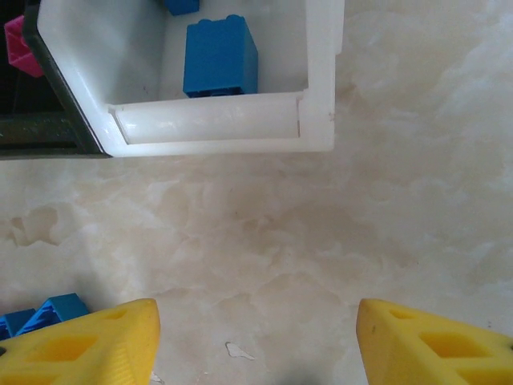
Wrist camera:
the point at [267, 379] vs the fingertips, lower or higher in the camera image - lower
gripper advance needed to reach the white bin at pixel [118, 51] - 112 mm
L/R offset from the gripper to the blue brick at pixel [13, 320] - left 143 mm
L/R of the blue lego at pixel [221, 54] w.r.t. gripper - left
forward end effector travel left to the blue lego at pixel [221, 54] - 105 mm
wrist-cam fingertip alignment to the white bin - left 73 mm and up 69 mm
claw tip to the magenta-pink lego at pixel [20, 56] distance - 235 mm
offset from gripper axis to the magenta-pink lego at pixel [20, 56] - left 158 mm and up 65 mm
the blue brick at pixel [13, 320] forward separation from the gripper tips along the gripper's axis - 65 mm
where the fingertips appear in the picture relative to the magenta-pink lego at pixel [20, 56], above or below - below
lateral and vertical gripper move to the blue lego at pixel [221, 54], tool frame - left 18 mm and up 68 mm
